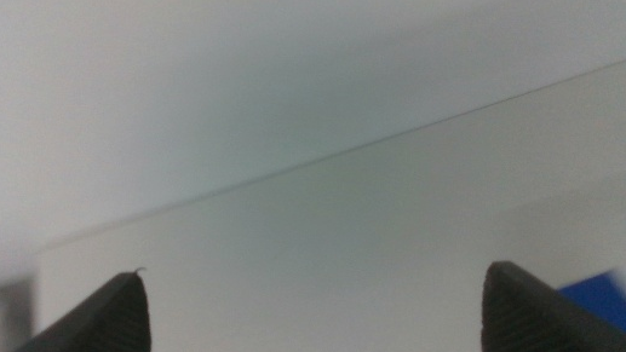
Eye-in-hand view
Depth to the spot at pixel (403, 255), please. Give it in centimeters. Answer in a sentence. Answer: The picture puts the spot at pixel (403, 255) at a depth of 62.7 cm.
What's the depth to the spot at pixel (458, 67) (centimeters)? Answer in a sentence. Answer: The camera is separated from the spot at pixel (458, 67) by 65.1 cm.
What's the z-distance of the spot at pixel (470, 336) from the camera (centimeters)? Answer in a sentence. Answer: The depth at the spot at pixel (470, 336) is 56.5 cm.
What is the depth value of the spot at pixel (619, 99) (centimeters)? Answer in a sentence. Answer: The range from the camera to the spot at pixel (619, 99) is 71.7 cm.
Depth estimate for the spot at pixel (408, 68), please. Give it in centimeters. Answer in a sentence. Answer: From the lens, the spot at pixel (408, 68) is about 62.7 cm away.
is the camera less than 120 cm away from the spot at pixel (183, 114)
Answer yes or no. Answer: yes
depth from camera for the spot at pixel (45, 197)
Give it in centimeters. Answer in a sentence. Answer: The depth at the spot at pixel (45, 197) is 61.6 cm.
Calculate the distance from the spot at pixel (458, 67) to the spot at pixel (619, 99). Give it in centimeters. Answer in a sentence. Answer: The real-world distance between the spot at pixel (458, 67) and the spot at pixel (619, 99) is approximately 23.3 cm.
